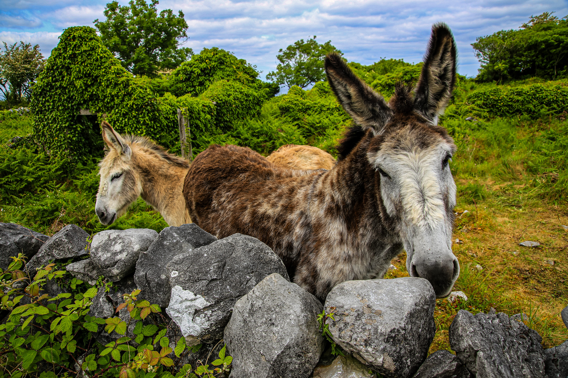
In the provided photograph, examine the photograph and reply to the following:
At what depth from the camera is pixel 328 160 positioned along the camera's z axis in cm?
525

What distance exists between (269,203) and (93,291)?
1.66 m

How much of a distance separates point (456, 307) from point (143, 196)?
494 cm

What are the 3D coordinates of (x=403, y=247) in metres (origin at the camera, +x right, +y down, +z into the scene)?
(0.91, 0.45, 1.97)

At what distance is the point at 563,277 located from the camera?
3479 millimetres

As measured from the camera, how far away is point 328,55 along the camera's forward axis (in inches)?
81.8

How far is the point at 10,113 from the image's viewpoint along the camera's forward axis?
13.0 m

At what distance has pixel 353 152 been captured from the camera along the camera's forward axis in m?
2.19

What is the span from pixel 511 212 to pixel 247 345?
618 cm

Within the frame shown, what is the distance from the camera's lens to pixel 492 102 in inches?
436

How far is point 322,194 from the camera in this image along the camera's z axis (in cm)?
241

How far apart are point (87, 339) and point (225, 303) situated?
1.31m

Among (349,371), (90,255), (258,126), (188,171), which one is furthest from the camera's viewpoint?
(258,126)

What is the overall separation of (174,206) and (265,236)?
2408 millimetres

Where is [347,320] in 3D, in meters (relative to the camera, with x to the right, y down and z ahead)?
(0.37, 0.78, 1.52)

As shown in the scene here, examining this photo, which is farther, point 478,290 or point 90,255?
point 478,290

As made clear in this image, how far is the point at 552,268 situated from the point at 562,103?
33.3ft

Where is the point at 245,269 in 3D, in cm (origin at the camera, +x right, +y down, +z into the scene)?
(-30, 62, 200)

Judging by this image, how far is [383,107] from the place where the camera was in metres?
1.98

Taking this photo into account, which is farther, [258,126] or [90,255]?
[258,126]

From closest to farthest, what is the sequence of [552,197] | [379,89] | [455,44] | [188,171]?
[455,44]
[188,171]
[552,197]
[379,89]

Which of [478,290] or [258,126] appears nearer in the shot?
[478,290]

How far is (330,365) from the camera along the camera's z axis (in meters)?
1.66
